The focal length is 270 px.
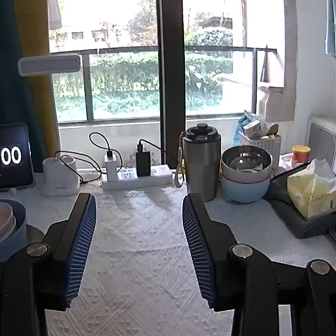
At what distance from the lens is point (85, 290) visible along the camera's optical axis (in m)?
0.374

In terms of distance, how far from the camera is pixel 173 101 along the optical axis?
789 millimetres

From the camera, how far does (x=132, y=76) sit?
2093 millimetres

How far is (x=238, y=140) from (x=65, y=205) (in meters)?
0.497

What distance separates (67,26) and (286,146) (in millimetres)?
2193

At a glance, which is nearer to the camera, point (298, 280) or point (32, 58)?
point (298, 280)

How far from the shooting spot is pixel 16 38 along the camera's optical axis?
51.8cm

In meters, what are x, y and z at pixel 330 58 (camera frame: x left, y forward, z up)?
(-1.628, 2.109, 0.977)

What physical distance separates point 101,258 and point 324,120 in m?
2.390

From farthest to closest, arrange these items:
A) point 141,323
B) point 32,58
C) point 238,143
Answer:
point 238,143 > point 32,58 > point 141,323

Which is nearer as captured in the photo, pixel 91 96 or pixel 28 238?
pixel 28 238

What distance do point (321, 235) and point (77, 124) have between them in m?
2.058

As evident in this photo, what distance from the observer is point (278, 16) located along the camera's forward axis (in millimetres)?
1972

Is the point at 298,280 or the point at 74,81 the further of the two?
the point at 74,81

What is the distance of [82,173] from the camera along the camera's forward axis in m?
0.744

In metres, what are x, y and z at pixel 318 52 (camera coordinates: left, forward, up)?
(-1.462, 2.079, 1.022)

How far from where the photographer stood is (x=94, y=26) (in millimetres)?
1704

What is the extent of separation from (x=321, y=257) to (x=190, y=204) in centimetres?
42.5

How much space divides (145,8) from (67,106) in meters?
1.039

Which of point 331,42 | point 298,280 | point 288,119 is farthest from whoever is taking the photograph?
point 288,119

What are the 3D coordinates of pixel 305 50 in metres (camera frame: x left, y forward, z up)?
(-1.306, 2.077, 1.019)

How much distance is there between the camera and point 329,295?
0.207 feet

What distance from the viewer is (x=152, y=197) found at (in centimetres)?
64.8
